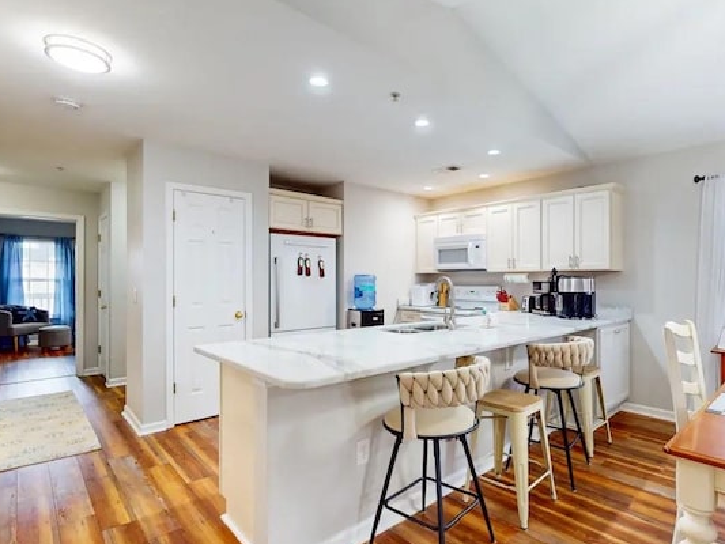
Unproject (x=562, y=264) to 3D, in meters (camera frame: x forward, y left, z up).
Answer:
(4.13, -2.01, 0.08)

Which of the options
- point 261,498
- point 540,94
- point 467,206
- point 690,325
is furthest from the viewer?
point 467,206

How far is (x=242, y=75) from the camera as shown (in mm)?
2427

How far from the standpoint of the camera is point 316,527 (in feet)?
6.17

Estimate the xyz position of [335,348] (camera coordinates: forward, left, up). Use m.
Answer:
(2.16, 0.14, -0.40)

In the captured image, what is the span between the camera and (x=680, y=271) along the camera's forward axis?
366 centimetres

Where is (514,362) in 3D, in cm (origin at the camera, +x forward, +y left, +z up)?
(299, -111, -66)

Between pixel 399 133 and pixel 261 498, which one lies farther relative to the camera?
pixel 399 133

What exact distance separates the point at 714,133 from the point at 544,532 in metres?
3.41

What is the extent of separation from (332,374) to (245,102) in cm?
201

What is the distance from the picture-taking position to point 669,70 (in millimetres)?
2780

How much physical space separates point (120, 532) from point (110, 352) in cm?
354

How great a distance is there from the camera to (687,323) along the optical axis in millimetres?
2124

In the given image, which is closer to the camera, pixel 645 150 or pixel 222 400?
pixel 222 400

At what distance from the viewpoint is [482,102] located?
290 cm

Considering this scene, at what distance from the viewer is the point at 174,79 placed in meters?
2.48

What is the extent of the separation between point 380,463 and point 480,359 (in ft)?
2.44

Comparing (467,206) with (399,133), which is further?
(467,206)

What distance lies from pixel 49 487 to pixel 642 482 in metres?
3.68

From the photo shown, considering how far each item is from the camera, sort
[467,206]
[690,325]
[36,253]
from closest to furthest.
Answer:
[690,325]
[467,206]
[36,253]

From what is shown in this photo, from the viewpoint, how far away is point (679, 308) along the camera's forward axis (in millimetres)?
3668

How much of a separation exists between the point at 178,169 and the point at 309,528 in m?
3.08

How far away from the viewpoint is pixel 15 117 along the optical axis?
3.11m
